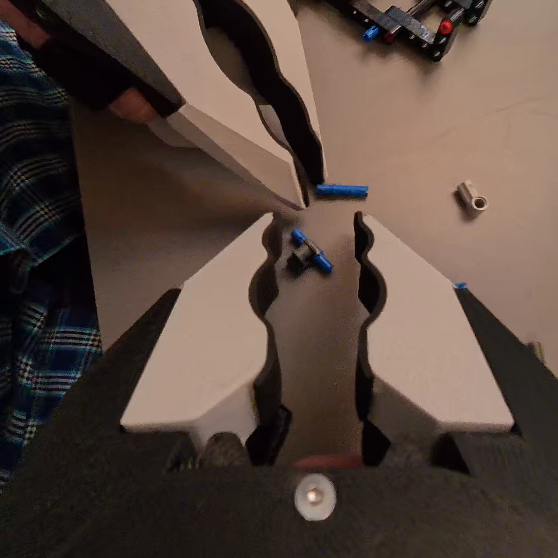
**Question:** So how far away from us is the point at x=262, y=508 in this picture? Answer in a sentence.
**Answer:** The estimated depth of the point at x=262, y=508 from the camera is 52 millimeters.

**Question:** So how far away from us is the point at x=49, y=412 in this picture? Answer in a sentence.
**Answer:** The estimated depth of the point at x=49, y=412 from the camera is 173 millimeters.

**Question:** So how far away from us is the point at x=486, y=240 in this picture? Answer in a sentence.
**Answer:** The estimated depth of the point at x=486, y=240 from the camera is 151 millimeters.

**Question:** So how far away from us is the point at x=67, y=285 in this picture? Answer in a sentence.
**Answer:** The estimated depth of the point at x=67, y=285 from the camera is 188 millimeters.

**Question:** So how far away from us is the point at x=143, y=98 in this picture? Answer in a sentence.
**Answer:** The estimated depth of the point at x=143, y=98 from the camera is 121 millimeters.

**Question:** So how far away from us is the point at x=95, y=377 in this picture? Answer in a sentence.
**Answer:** The estimated depth of the point at x=95, y=377 from the camera is 77 millimeters.

